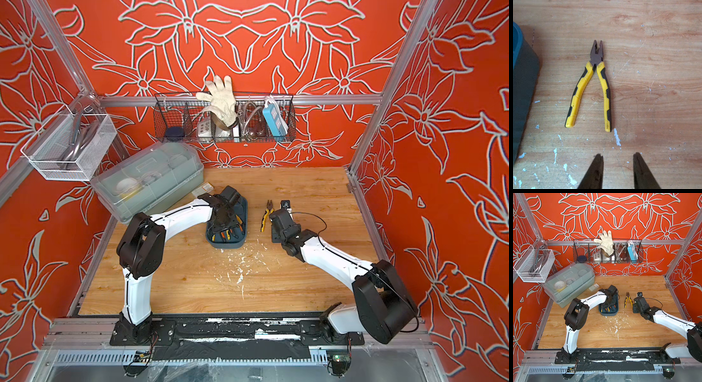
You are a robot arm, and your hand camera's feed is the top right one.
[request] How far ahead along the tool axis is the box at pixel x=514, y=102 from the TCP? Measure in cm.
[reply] 8
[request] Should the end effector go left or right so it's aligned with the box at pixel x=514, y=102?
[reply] left
